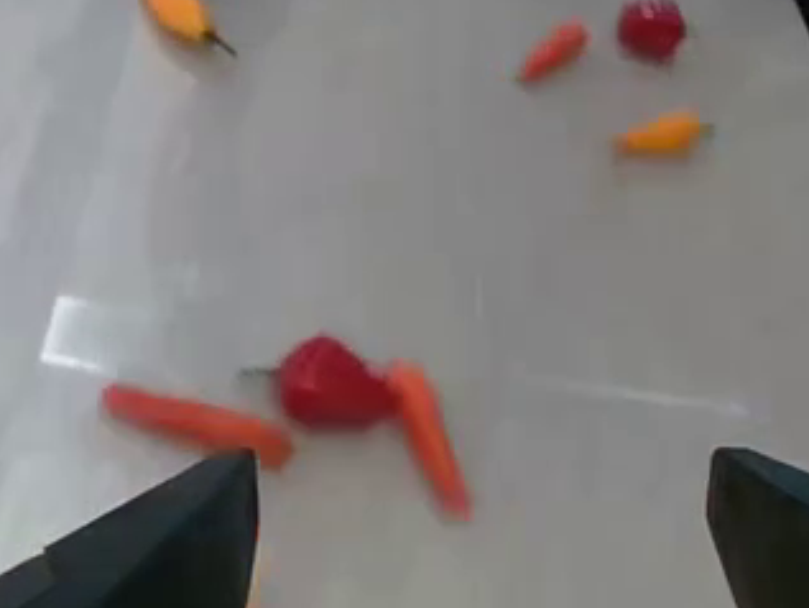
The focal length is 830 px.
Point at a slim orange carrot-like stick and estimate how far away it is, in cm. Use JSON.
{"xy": [407, 376], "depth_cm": 28.0}
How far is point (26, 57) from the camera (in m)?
0.309
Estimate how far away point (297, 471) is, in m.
0.260
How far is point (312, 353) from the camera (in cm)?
25.8
